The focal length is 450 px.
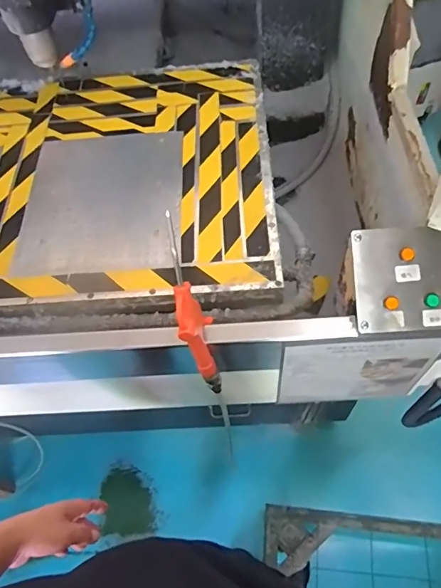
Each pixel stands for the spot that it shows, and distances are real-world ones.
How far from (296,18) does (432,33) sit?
0.903 metres

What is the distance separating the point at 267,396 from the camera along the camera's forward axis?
0.773 metres

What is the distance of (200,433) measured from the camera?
141.2cm

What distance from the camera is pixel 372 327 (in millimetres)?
563

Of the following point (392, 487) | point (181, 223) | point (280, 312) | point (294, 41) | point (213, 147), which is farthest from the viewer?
point (392, 487)

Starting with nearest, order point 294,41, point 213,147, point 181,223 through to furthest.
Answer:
point 181,223, point 213,147, point 294,41

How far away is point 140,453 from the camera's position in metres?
1.391

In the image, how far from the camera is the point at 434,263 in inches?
22.42

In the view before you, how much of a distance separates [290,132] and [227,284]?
0.623 metres

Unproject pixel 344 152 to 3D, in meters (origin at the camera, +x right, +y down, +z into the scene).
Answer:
(0.305, -0.347, 1.107)

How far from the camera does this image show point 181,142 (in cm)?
87.2

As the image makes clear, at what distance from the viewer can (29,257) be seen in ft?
2.476

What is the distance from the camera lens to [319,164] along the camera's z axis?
3.666 ft

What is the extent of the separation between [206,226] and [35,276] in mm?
293

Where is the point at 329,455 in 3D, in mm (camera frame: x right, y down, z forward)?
(336, 498, 1386)

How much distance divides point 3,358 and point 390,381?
569 millimetres

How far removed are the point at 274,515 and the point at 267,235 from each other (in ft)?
2.627

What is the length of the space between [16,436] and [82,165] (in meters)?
1.047

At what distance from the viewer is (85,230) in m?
0.775

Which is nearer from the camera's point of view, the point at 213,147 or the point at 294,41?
the point at 213,147

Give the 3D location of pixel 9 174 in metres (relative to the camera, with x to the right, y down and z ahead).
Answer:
(-0.404, -0.228, 0.862)

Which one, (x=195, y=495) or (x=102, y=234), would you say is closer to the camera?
(x=102, y=234)
